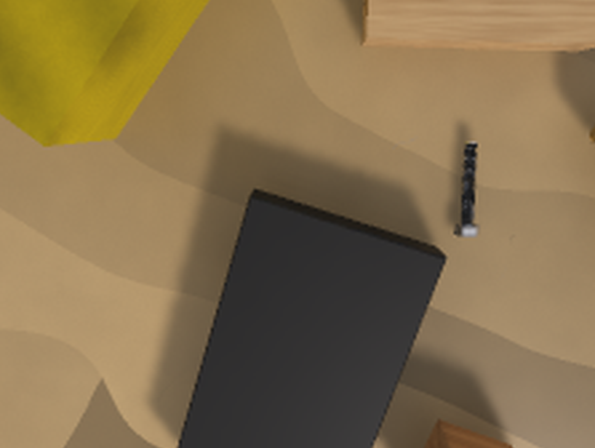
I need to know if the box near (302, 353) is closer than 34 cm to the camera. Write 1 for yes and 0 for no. 1
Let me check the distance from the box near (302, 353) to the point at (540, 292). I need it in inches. approx 3.6 in
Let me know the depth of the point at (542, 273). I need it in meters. It's 0.228 m away.
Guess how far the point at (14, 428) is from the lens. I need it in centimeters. Close to 24.4 cm.
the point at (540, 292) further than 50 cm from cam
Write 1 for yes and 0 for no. 0
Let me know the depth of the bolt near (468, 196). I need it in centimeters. The depth is 21.9 cm.
